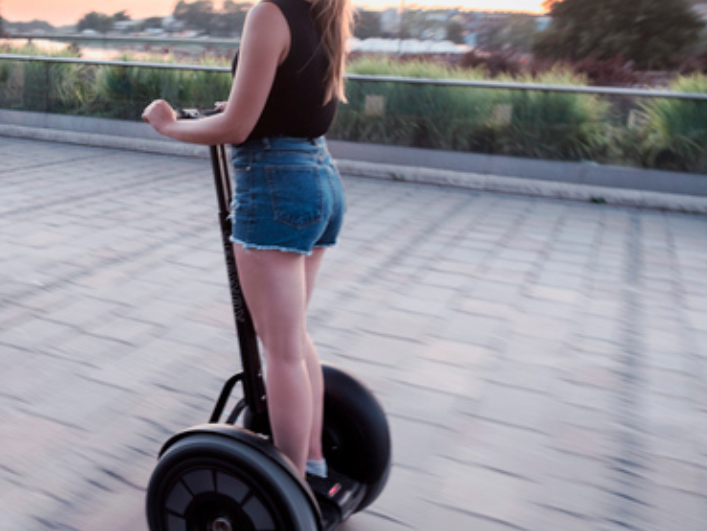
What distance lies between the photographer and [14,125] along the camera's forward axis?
11564mm

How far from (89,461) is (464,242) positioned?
4.66 meters

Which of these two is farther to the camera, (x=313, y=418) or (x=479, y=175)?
(x=479, y=175)

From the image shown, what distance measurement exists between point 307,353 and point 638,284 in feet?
14.4

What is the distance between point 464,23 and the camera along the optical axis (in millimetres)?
22383

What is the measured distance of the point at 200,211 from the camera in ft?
23.7

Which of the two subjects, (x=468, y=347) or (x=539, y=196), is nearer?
(x=468, y=347)

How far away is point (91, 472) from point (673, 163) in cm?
839

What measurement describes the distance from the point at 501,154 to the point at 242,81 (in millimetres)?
8571

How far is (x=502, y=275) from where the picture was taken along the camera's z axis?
5.92m

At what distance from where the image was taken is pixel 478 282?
5661 mm

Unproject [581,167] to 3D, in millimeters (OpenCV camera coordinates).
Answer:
(2642, -1188, 9686)

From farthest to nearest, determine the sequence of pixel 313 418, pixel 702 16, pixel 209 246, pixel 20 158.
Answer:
pixel 702 16 > pixel 20 158 > pixel 209 246 > pixel 313 418

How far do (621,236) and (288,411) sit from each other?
6.24 m

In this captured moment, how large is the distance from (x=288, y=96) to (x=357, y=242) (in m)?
4.74

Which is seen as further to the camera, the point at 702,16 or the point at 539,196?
the point at 702,16

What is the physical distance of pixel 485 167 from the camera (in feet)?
32.8

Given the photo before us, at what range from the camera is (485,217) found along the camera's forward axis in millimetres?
8122

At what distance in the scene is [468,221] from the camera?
7849 millimetres

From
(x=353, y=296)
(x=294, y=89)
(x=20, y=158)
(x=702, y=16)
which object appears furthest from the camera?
(x=702, y=16)

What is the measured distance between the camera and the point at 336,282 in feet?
17.4

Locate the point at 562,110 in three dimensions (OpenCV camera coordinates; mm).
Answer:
(2468, -1902, 9763)

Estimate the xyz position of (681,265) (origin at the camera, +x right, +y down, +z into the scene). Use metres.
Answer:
(2.55, -0.03, 6.71)
